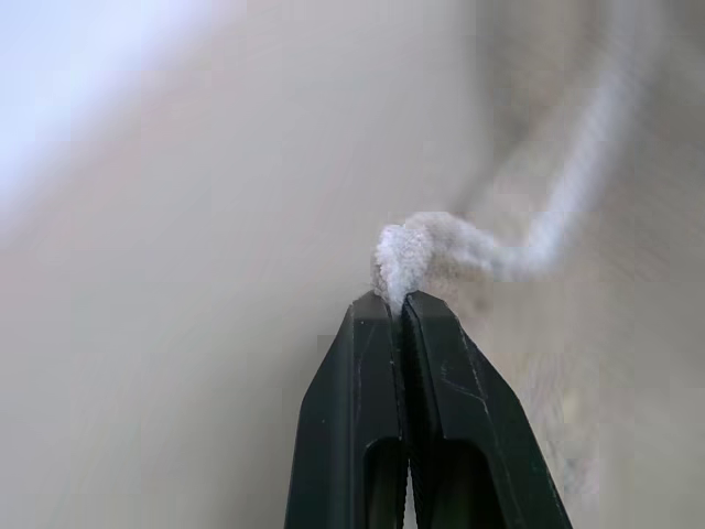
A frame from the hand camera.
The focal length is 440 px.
Give the 3D distance separating pixel (390, 371) and pixel (387, 384). Measure in inches.
0.1 inches.
What's the camera depth reading for pixel (501, 387)?
Options: 1.1 inches | 4.0 inches | 1.7 inches | 2.6 inches
2.6 inches
What depth would a depth sensor at the camera report for pixel (387, 384)?
Options: 0.8 inches | 4.5 inches | 2.5 inches | 1.4 inches
2.5 inches
Taking pixel (392, 406) as the closer one, how much farther is pixel (421, 271)?
Options: 1.3 inches | 5.5 inches | 2.7 inches | 0.6 inches
1.3 inches
From this vantage point, how far off is pixel (390, 371)?
Options: 5.2 inches | 2.6 inches | 1.3 inches
2.6 inches
Camera distance of pixel (416, 467)?
Options: 2.6 inches | 1.6 inches | 1.0 inches
2.6 inches
